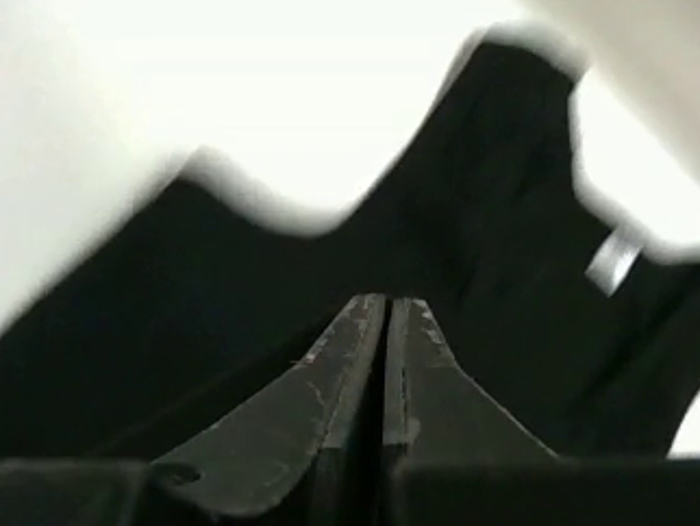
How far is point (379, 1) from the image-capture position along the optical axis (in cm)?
41.5

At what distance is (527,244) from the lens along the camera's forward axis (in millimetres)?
439

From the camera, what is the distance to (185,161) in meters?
0.347

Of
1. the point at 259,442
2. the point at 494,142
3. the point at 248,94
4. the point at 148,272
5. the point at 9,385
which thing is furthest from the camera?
the point at 494,142

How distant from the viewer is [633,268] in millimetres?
487

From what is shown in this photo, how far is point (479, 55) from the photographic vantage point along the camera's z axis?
444 millimetres

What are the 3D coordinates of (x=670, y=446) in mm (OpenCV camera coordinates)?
(184, 105, 478)

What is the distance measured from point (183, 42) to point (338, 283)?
12.1cm

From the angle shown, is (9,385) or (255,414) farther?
(9,385)

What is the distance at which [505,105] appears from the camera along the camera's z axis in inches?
17.42

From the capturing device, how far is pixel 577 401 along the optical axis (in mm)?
442

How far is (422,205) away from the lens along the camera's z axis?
0.407 m

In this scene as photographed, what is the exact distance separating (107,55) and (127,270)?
0.280 ft

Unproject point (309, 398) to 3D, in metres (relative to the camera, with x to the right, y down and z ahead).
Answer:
(-0.004, 0.015, 0.097)

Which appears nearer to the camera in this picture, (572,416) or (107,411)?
(107,411)

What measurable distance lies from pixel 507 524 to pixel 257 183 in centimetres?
33.7

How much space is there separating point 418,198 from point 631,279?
157 mm

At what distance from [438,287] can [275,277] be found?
0.278 feet

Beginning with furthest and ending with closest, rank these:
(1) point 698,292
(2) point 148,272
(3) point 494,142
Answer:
(1) point 698,292 → (3) point 494,142 → (2) point 148,272

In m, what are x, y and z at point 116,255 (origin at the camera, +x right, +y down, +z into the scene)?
(-0.087, -0.003, 0.327)

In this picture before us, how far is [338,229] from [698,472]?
13.76 inches

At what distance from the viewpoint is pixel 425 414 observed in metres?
0.091
